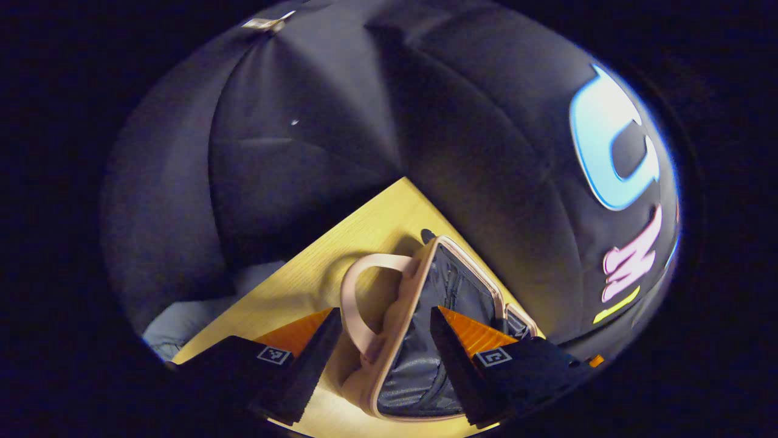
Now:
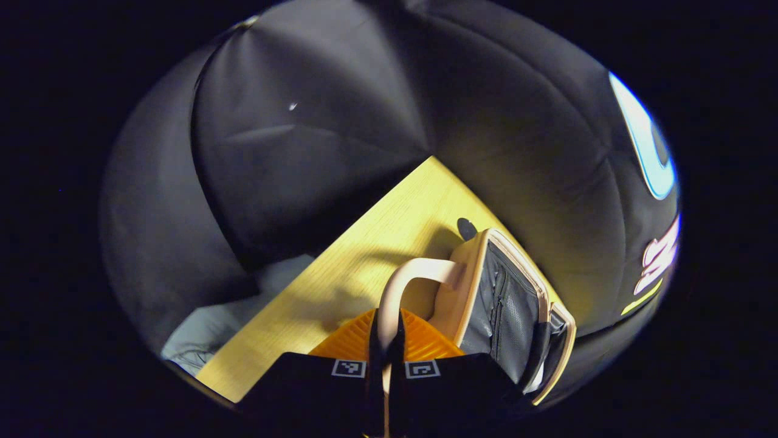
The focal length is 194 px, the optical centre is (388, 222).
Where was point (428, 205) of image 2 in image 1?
[396, 217]
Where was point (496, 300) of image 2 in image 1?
[448, 291]
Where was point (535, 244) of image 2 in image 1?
[493, 256]
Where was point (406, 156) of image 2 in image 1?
[382, 175]
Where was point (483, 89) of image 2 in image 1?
[450, 123]
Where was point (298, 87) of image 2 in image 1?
[301, 105]
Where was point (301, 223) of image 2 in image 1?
[285, 227]
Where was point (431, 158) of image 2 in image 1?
[404, 178]
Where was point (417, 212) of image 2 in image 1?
[386, 220]
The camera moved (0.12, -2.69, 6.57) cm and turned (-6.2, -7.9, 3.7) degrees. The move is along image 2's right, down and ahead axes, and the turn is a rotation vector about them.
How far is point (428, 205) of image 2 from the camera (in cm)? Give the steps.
In image 1: (396, 217)
Lens distortion: small
With the camera's turn undone = (396, 217) rotated by (6.2, 7.9, -3.7) degrees = (422, 194)
Parallax in y = 194 - 205 = -11 px
Pixels from centre = 194 - 222 = -28 px
Depth = (focal length · move down - pixels from centre · move ahead) / parallax = (194 · (-2.69) - (-28) · 6.57) / (-11) = (-521.86 - (-183.96)) / (-11) = -337.9 / (-11) = 30.7 cm
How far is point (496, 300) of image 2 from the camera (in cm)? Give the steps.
In image 1: (448, 291)
Lens distortion: too large to triangulate
Depth by eye ≈ 20.7 cm
